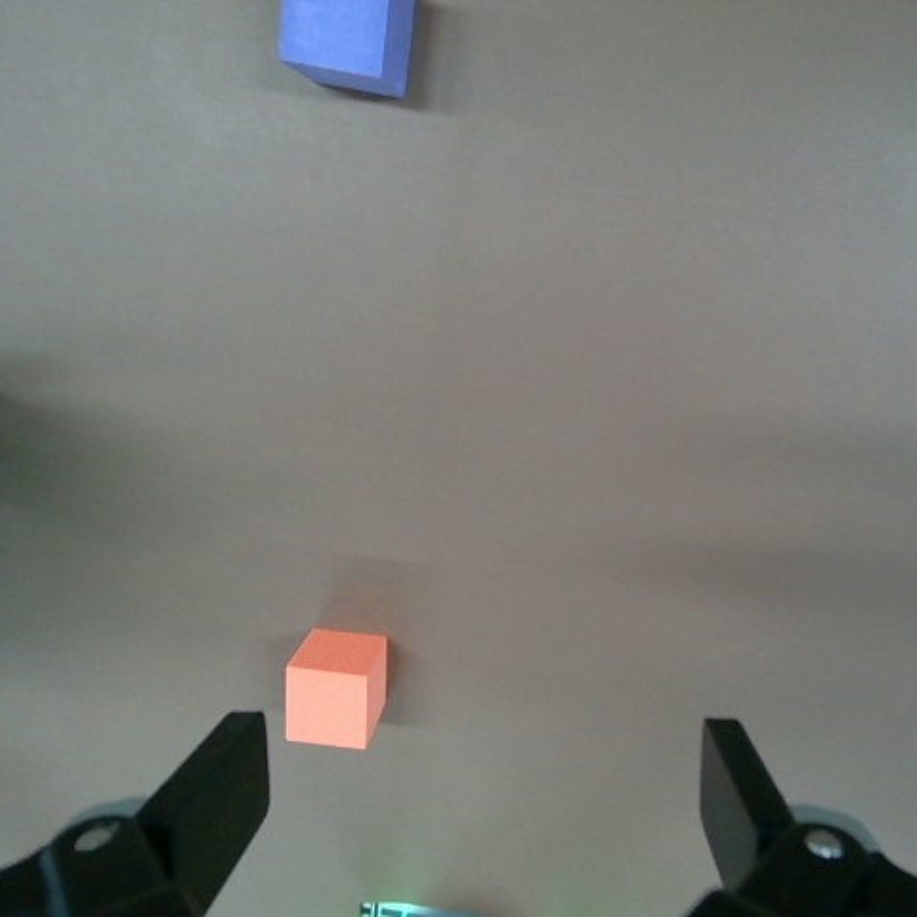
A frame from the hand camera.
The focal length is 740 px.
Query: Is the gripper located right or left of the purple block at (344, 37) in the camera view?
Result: right
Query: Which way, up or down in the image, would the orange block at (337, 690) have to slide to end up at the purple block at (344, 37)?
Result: up
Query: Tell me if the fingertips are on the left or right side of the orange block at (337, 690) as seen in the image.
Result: right
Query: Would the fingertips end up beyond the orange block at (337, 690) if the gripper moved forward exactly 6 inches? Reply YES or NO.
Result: NO
